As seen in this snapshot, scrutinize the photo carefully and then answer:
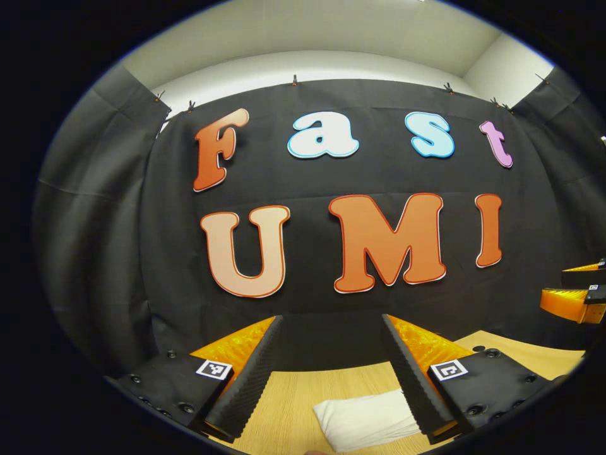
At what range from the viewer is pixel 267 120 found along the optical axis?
64.5 centimetres

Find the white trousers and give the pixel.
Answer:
(364, 419)

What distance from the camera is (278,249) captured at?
0.596 meters

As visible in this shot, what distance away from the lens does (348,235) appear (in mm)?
540

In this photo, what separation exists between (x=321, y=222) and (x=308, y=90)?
60.9 centimetres

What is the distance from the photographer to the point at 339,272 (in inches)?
21.48

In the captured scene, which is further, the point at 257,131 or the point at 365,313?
the point at 257,131

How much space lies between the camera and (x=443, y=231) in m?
0.496

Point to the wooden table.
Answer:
(307, 391)

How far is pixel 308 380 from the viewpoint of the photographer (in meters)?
0.543

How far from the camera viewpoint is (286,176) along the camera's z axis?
23.98 inches

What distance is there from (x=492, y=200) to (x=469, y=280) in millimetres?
350

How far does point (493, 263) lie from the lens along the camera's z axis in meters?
0.464

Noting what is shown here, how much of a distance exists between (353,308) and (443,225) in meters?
0.397

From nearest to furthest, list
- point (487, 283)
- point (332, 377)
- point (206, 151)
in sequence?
point (487, 283)
point (332, 377)
point (206, 151)

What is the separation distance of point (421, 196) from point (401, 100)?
46.8cm

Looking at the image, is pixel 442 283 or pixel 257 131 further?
pixel 257 131

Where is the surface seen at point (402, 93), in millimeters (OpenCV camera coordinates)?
(371, -624, 560)

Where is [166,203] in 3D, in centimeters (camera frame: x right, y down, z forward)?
(-55.2, -10.7, 65.9)
